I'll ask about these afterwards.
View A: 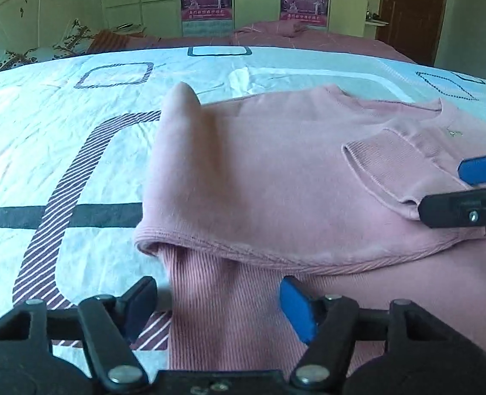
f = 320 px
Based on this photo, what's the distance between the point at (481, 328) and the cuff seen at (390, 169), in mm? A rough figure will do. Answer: 132 mm
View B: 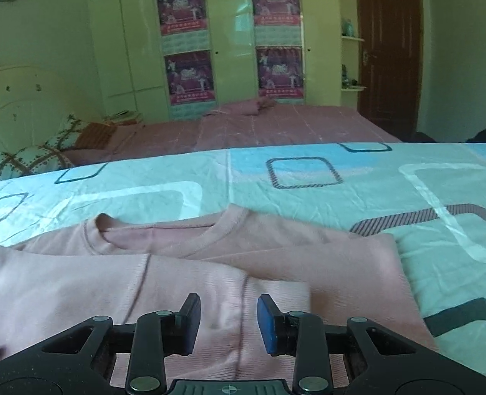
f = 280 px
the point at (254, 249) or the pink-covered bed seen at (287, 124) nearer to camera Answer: The point at (254, 249)
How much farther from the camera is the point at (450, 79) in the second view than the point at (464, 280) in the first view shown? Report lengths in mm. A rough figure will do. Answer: 2132 mm
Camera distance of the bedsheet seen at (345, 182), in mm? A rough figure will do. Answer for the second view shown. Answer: 406 mm
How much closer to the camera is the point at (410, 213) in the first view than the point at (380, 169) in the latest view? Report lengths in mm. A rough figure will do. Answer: 252 mm
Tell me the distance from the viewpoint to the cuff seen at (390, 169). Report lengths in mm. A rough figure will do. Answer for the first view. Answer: 220 mm
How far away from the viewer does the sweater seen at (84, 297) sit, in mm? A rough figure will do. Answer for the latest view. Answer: 219 mm
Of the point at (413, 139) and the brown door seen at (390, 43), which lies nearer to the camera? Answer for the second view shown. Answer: The brown door seen at (390, 43)
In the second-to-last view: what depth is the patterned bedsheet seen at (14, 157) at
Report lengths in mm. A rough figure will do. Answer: 245 mm
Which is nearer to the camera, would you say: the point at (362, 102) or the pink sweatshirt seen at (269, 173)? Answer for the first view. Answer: The pink sweatshirt seen at (269, 173)
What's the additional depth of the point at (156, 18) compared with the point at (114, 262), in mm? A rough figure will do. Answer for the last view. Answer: 1712 mm
